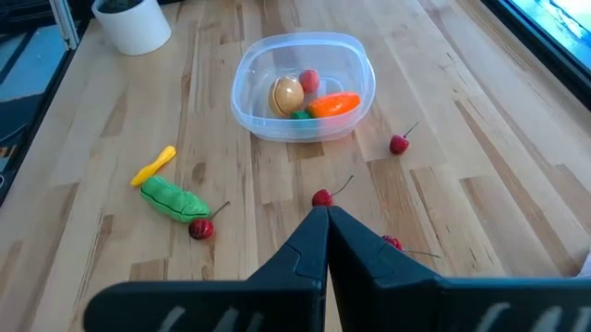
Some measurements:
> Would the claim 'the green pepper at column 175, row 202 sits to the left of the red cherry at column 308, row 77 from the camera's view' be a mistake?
no
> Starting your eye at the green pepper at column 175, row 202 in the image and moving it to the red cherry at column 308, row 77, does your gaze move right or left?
right
